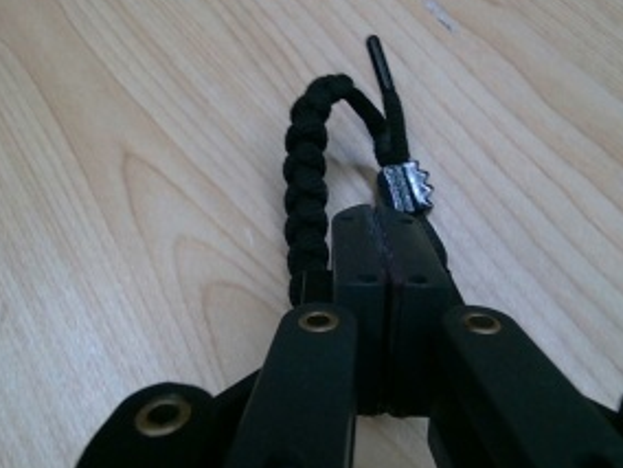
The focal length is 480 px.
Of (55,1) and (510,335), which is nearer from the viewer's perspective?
(510,335)

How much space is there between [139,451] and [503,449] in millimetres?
40

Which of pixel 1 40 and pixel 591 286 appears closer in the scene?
pixel 591 286

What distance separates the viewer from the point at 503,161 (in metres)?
0.13

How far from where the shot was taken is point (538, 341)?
111 mm

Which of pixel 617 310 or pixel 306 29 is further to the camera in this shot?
pixel 306 29

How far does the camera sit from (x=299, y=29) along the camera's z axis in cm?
15.4

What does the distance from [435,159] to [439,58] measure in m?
0.04

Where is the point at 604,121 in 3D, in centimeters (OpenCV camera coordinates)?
(8.8, -3.4, 13.8)

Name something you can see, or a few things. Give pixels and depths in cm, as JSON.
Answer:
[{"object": "black braided paracord lanyard", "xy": [308, 176], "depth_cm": 10.1}, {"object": "small metal bead", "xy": [406, 185], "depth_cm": 11.2}]

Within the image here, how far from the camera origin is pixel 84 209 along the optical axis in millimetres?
128

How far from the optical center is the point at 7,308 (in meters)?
0.12

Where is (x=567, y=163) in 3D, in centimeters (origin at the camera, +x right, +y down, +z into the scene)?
(7.3, -2.0, 13.2)

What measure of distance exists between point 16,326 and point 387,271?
0.09 meters

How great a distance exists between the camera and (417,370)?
0.08m

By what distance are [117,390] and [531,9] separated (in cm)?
16.9

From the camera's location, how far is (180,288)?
0.12 m

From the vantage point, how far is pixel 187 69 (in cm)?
14.7
